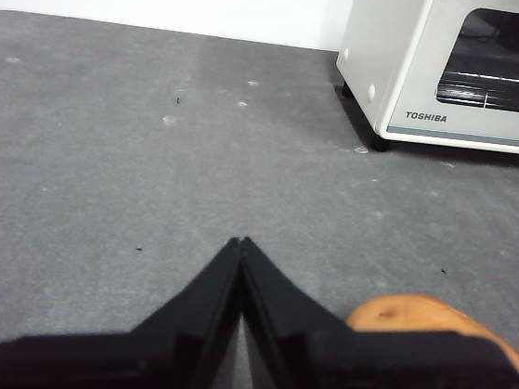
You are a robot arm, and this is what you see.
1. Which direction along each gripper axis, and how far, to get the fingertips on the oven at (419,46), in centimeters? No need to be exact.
15 centimeters right, 4 centimeters up and 28 centimeters forward
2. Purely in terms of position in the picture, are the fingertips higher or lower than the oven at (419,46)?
lower
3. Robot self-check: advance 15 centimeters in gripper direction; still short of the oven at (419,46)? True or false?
true
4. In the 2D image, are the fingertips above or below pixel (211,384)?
above
